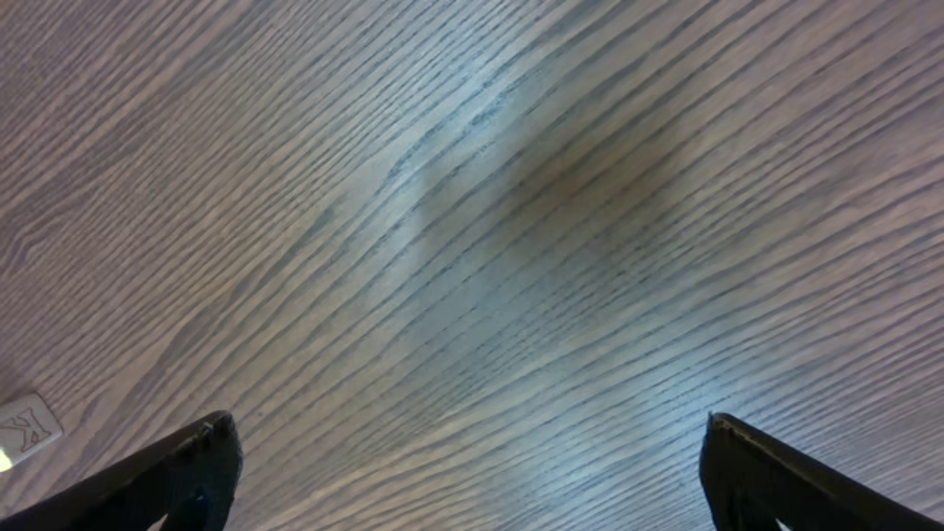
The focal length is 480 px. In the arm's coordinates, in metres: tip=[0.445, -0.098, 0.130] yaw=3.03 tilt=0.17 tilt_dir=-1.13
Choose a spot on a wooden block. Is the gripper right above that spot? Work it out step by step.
Wooden block: at (31, 428)
Going straight down, the gripper lands at: (496, 258)
Offset right in the image ≈ -0.263 m
Offset up in the image ≈ -0.106 m
Image right, in the arm's axes = (cos(yaw), sin(yaw)) = (cos(3.03), sin(3.03)) = (-0.994, 0.111)
Image up, in the arm's axes = (-sin(yaw), cos(yaw)) = (-0.111, -0.994)
Move = offset right * image right + offset up * image up = -0.263 * (-0.994, 0.111) + (-0.106) * (-0.111, -0.994) = (0.273, 0.076) m
New position = tip + move = (0.445, -0.098) + (0.273, 0.076) = (0.718, -0.022) m
Distance to move = sqrt(0.273^2 + 0.076^2) = 0.283 m
Lined up (within 0.02 m)? 0.283 >= 0.02, so no
